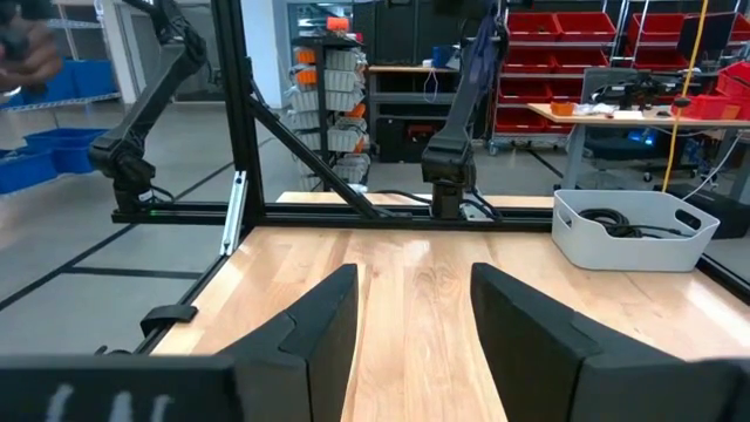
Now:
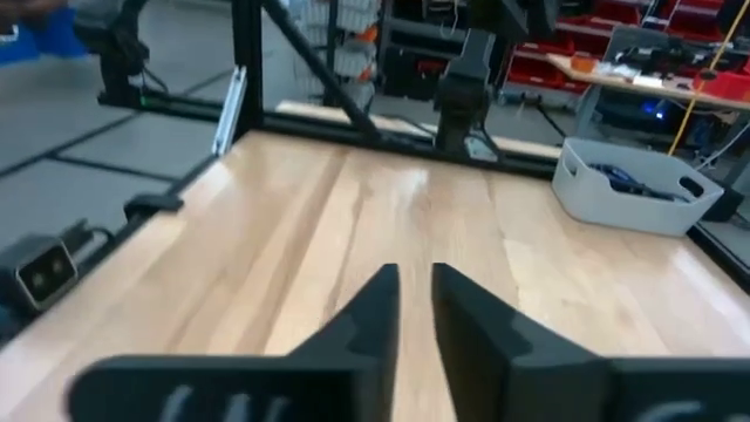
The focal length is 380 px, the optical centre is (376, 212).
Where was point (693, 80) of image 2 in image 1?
[670, 106]
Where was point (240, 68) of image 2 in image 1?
[241, 173]
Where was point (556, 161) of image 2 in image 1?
[551, 212]
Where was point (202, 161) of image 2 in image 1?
[212, 263]
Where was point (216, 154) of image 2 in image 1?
[224, 254]
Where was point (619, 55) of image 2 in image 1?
[594, 95]
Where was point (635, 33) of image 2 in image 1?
[605, 72]
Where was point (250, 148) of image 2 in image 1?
[256, 243]
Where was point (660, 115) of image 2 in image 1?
[649, 141]
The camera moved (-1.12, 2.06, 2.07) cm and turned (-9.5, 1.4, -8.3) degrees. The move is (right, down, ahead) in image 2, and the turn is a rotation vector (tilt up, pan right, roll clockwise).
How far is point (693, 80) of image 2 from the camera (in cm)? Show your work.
Same point in image 1: (670, 106)
Lens distortion: small
Without the rotation = (670, 106) rotated by (9.5, -1.4, 8.3) degrees = (687, 83)
Parallax in x = 687 - 693 = -6 px, too small to triangulate
Depth by eye: about 216.6 cm
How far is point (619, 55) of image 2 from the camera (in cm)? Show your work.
Same point in image 1: (594, 95)
Lens distortion: small
Without the rotation = (594, 95) rotated by (9.5, -1.4, 8.3) degrees = (614, 59)
Parallax in x = 614 - 619 = -5 px, too small to triangulate
Depth by eye: about 217.1 cm
